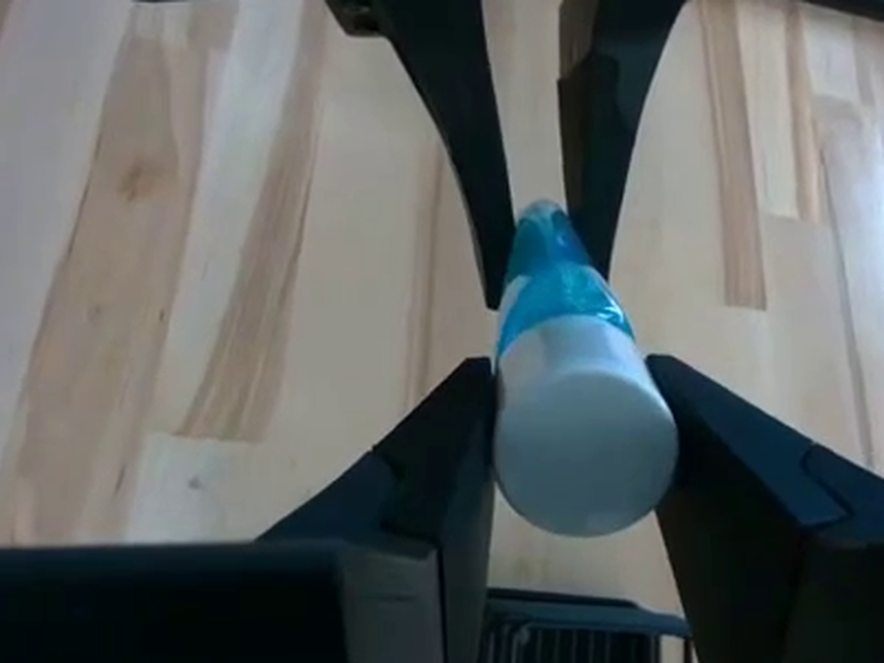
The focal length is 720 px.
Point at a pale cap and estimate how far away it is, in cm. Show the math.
Position in the image: (582, 435)
Endpoints: (585, 317), (585, 534)
Span in the image = 534 - 317 = 217 px
True span ≈ 2.7 cm
Distance = focal length · true span / span in the image = 720 · 2.7 / 217 = 9.0 cm
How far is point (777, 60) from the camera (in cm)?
40.4
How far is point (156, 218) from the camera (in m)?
0.283
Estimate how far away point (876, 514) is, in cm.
6.1
